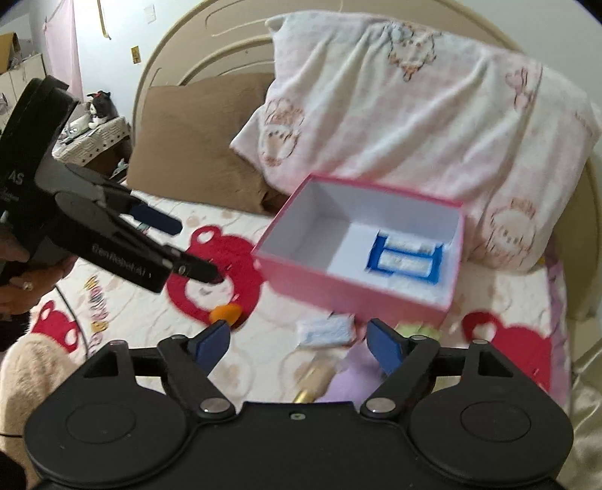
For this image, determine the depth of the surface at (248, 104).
Roughly 21.7in.
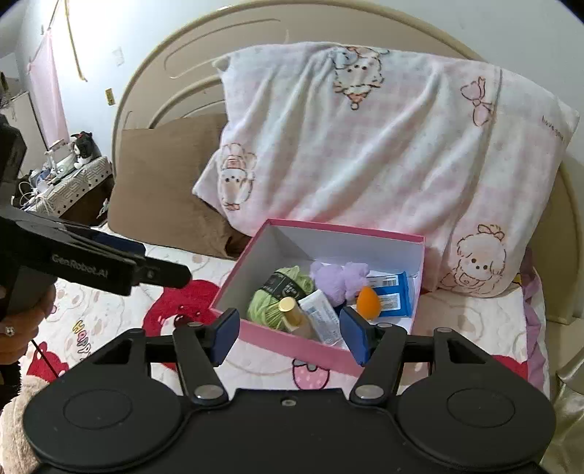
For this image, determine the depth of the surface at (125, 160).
Roughly 29.9in.
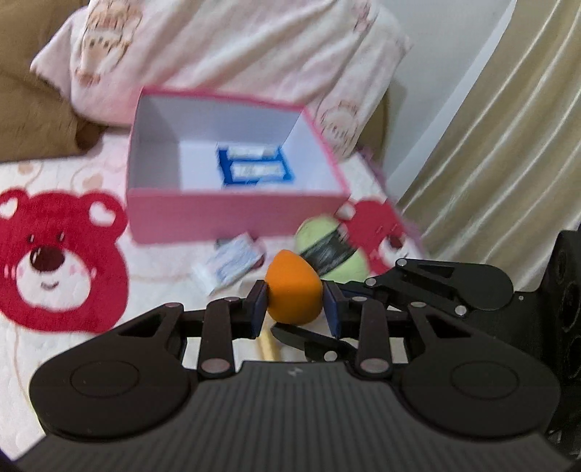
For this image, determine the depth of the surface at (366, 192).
Roughly 22.6in.
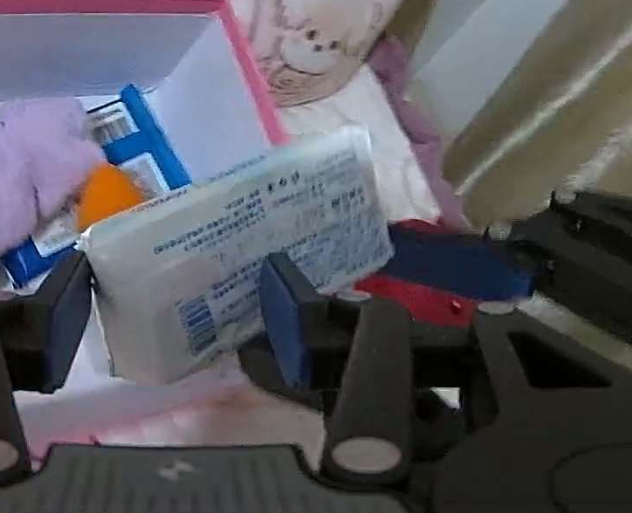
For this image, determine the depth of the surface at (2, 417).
Roughly 2.7in.
